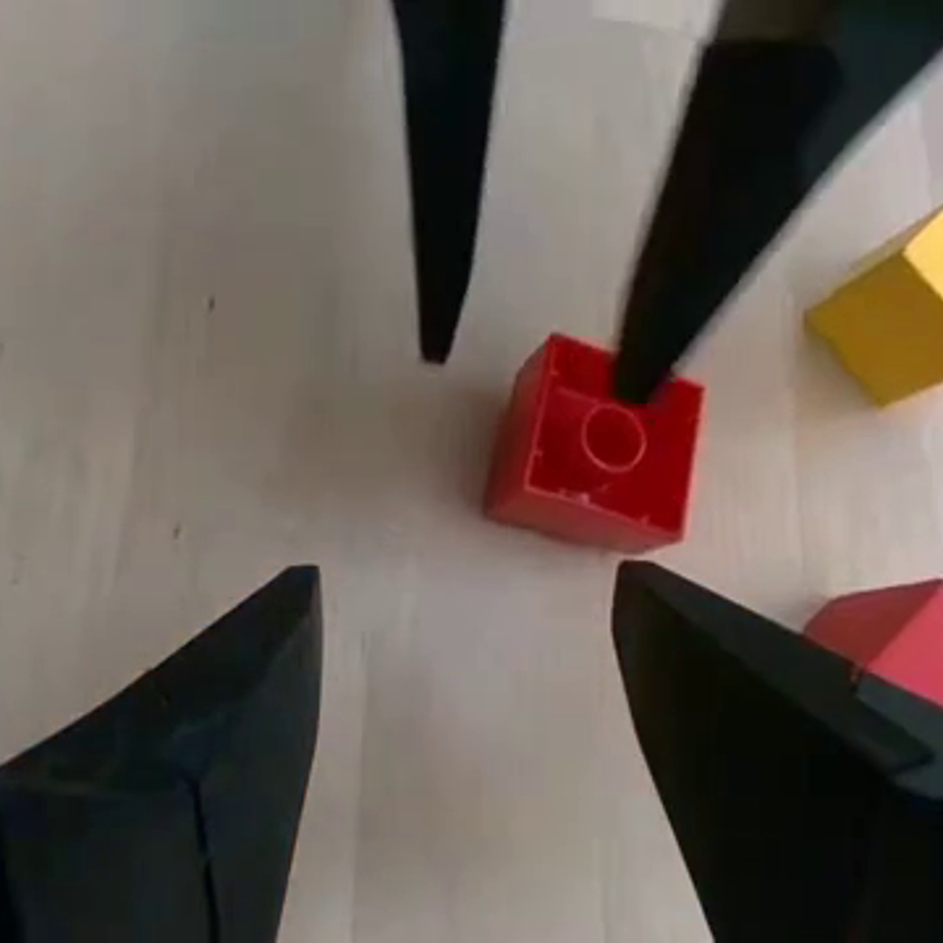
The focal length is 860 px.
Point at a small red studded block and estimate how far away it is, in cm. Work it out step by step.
Position in the image: (598, 443)
Endpoints: (501, 425), (693, 463)
Apparent size = sqrt((693 - 501)^2 + (463 - 425)^2) = 196 px
Actual size: about 3.6 cm
Distance from the camera = focal length * actual size / apparent size = 860 * 3.6 / 196 = 15.8 cm
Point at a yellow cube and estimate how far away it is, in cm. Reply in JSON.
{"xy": [933, 294], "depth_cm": 17.2}
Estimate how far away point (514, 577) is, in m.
0.168
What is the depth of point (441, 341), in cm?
12.1
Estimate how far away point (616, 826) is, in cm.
15.9
